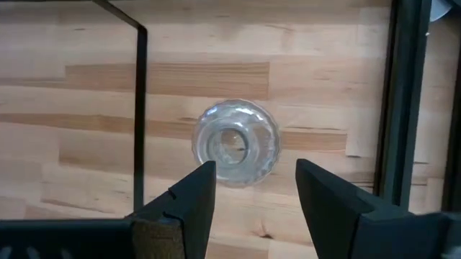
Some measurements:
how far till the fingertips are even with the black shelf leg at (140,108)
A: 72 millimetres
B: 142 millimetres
B
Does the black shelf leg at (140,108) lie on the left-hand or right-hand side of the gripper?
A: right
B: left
B
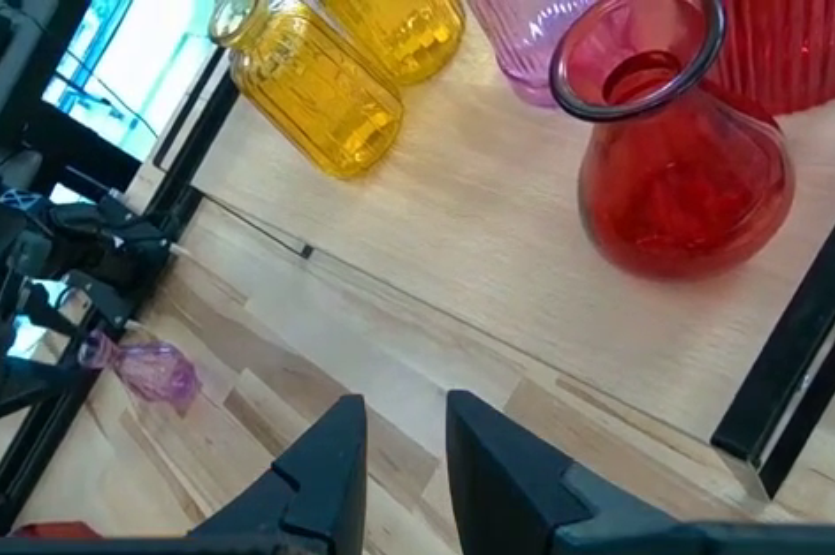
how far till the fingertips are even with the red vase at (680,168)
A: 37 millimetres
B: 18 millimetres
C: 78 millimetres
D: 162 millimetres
C
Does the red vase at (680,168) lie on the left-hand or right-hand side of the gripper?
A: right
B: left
A
